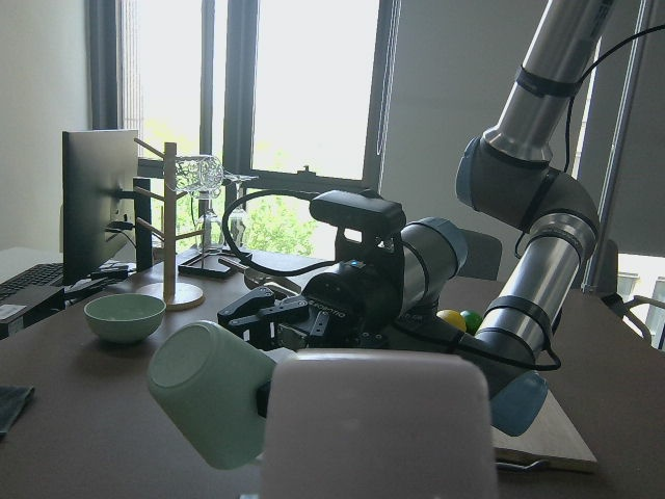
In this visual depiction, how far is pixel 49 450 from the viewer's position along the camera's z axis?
56.3 centimetres

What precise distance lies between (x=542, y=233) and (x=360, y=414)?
63.7 centimetres

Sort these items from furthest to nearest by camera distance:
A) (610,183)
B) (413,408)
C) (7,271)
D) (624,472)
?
(7,271) > (610,183) > (624,472) > (413,408)

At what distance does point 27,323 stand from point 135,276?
0.826ft

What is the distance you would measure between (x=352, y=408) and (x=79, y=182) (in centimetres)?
106.7

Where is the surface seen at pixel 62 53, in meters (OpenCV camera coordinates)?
(-1.499, -1.104, 2.671)

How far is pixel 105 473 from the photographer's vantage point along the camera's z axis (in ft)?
1.76

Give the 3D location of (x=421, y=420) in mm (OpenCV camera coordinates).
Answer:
(17, 33, 94)

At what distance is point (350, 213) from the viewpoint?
43.3 cm

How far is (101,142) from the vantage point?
3.613ft

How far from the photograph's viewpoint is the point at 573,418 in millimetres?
724

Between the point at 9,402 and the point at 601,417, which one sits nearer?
the point at 9,402

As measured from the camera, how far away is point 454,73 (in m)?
2.33

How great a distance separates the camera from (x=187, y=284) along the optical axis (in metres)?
1.14

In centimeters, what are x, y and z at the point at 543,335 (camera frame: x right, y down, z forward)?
(24.8, 9.8, 56.9)

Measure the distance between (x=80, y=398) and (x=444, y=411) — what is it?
70.8 centimetres

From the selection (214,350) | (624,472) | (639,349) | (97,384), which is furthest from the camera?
(639,349)

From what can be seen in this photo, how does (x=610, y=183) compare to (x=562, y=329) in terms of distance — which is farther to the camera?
(x=610, y=183)

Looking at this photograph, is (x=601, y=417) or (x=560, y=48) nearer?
(x=560, y=48)

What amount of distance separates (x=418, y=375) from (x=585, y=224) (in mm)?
664

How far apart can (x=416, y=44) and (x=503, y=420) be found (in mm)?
2171

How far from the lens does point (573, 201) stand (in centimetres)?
68.8

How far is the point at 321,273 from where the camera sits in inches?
17.65
